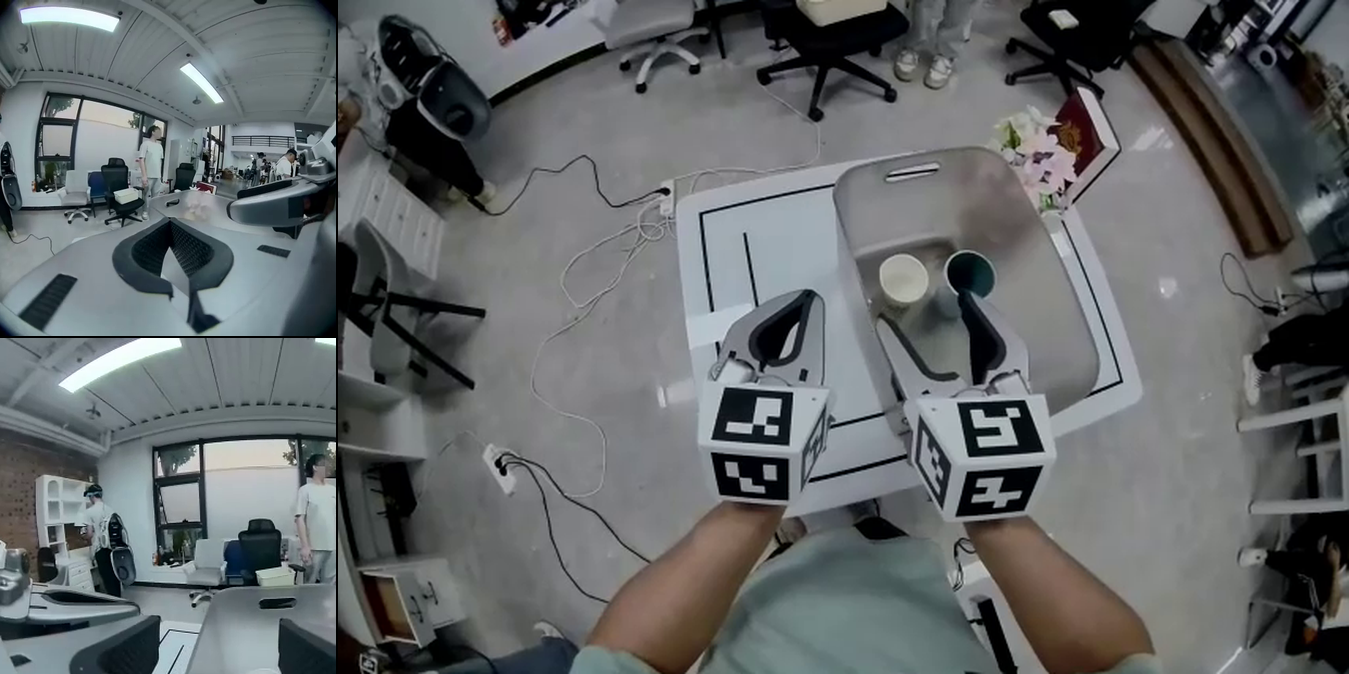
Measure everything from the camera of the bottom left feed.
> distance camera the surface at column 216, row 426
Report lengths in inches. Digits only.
98.3
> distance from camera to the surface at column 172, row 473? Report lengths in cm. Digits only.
311.7
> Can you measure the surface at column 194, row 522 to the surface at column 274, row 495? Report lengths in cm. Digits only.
145.0
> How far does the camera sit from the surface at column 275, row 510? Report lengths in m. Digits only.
2.239
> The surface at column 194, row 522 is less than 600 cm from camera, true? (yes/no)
Yes
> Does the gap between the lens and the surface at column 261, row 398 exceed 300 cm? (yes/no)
No
